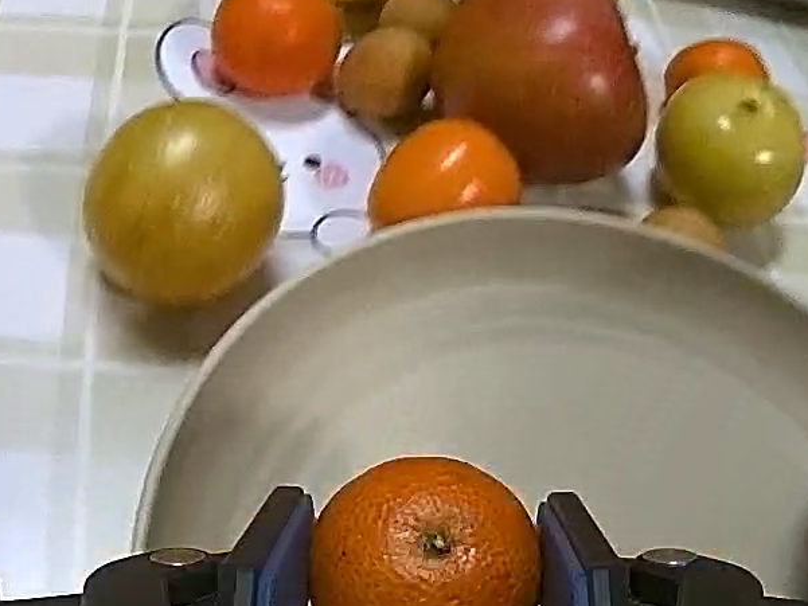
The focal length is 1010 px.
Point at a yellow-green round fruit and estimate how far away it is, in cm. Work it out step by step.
Pixel: (184, 200)
Opposite edges: (126, 296), (237, 113)
Span in the image = √((237 − 126)² + (296 − 113)²) = 214 px
Actual span ≈ 4.8 cm
Depth = focal length × actual span ÷ span in the image = 1010 × 4.8 ÷ 214 = 22.7 cm
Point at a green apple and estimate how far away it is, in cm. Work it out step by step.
Pixel: (729, 149)
Opposite edges: (730, 73), (730, 229)
Span in the image = 229 − 73 = 156 px
Actual span ≈ 4.6 cm
Depth = focal length × actual span ÷ span in the image = 1010 × 4.6 ÷ 156 = 29.8 cm
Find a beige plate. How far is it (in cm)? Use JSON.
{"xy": [518, 335], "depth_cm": 24.7}
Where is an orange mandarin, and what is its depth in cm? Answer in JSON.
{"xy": [426, 570], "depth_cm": 13.5}
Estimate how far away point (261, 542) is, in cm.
12.5
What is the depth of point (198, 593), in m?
0.107
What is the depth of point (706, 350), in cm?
25.4
